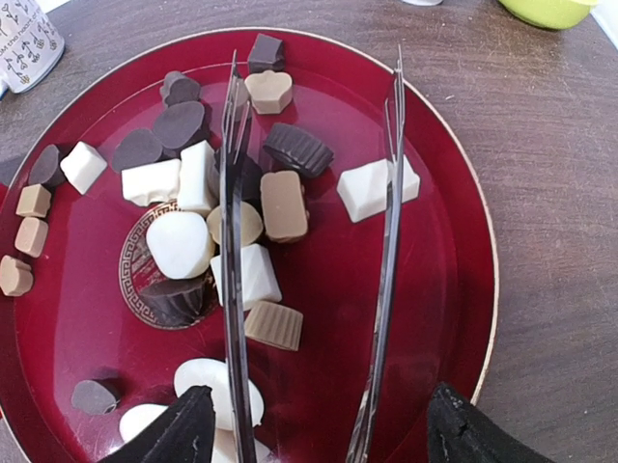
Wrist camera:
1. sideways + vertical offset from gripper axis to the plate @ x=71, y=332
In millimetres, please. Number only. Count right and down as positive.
-142, 28
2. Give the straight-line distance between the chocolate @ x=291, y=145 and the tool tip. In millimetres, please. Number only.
110
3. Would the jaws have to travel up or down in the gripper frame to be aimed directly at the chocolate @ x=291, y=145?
up
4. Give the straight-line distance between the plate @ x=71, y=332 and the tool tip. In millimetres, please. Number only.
153
